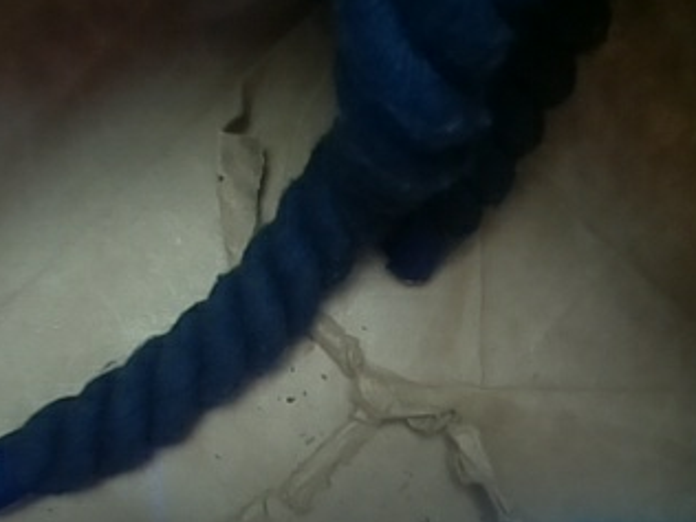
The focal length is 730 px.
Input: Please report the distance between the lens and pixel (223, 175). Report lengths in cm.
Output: Approximately 14.0 cm
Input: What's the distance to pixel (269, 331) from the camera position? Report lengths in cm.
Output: Approximately 12.6 cm
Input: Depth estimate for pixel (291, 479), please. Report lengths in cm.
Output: Approximately 13.5 cm
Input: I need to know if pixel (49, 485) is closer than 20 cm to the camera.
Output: Yes
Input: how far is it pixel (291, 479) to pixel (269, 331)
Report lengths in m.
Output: Approximately 0.031 m
